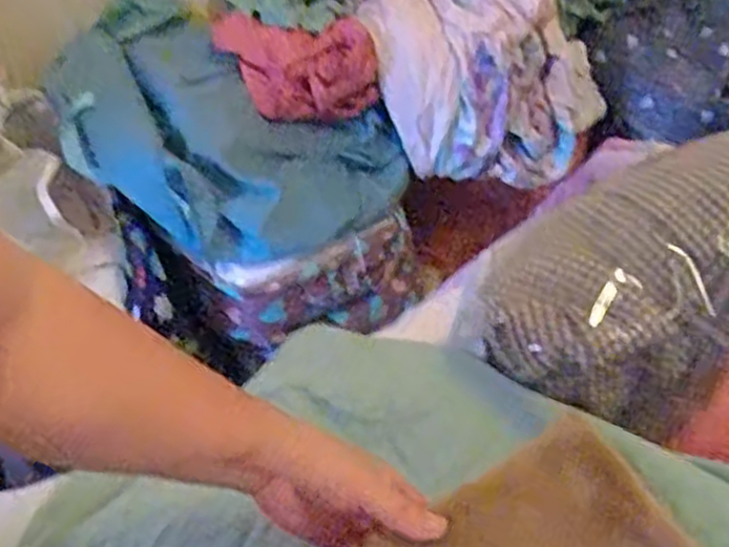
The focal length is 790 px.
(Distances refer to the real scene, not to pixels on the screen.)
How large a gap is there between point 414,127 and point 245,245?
0.37 meters

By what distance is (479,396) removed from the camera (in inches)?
22.71

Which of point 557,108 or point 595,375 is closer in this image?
point 595,375

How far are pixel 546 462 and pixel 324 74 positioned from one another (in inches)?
33.40

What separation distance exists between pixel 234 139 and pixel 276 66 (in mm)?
134

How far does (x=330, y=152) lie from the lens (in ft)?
4.10

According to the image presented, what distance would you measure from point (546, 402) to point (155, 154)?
75.4cm

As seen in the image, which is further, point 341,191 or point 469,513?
point 341,191

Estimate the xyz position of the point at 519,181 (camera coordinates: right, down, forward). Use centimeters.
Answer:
(28.2, -16.8, 142.3)

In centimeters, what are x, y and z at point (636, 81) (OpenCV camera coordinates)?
(53.4, -37.8, 152.9)

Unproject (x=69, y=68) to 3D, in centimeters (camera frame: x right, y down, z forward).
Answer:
(-44.0, -30.7, 123.1)

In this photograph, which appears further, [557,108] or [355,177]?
[557,108]

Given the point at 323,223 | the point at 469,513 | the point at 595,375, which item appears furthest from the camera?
the point at 323,223

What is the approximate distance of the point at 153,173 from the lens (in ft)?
3.69

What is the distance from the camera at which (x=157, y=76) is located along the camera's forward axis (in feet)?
3.97

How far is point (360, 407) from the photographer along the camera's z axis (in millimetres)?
610

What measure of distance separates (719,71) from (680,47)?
0.09m

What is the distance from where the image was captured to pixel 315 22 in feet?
4.08

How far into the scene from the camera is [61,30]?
4.128ft

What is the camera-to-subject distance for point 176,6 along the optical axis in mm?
1310

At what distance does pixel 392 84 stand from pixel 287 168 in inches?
9.17

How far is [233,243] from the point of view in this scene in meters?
1.14

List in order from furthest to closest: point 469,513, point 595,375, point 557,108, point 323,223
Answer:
point 557,108, point 323,223, point 595,375, point 469,513
